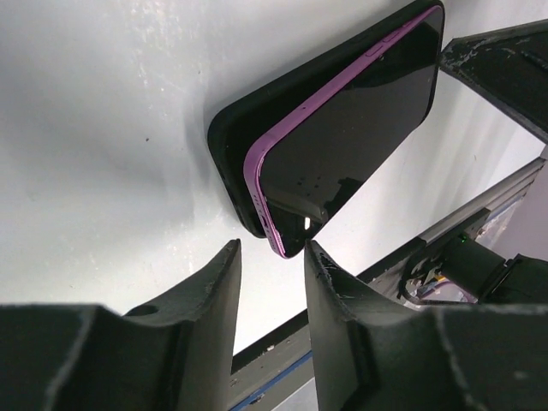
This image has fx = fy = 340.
Is the phone at pixel x=350, y=145 further left than the gripper is? Write 1 for yes and 0 for no. -> 0
need to line the fingers up with the case at pixel x=229, y=150, which way, left or right? -> left
After going 10 centimetres forward, am I still short of the phone at pixel x=350, y=145? Write 1 for yes and 0 for no. -> 0
After going 4 centimetres forward, am I still short of the case at pixel x=229, y=150? Write 1 for yes and 0 for no. -> 0
